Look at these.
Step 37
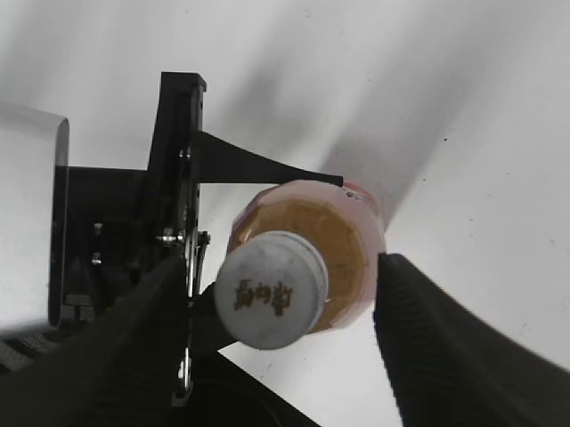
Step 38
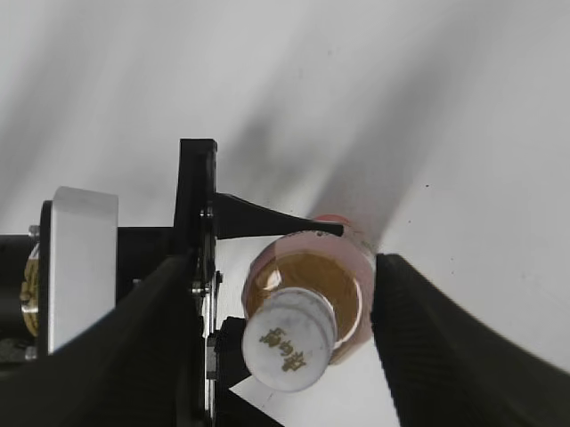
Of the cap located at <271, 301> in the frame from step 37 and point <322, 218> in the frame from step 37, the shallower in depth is the cap located at <271, 301> in the frame from step 37.
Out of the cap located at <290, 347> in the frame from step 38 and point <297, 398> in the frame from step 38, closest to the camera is the cap located at <290, 347> in the frame from step 38.
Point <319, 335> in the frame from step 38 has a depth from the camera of 15 centimetres.
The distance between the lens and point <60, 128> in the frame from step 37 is 15 centimetres.
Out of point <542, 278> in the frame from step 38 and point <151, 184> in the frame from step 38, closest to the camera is point <542, 278> in the frame from step 38.
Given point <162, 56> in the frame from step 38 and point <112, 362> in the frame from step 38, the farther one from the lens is point <162, 56> in the frame from step 38.
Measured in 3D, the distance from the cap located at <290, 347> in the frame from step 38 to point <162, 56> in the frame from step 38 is 32 centimetres.
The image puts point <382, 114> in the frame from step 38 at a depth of 37 centimetres.
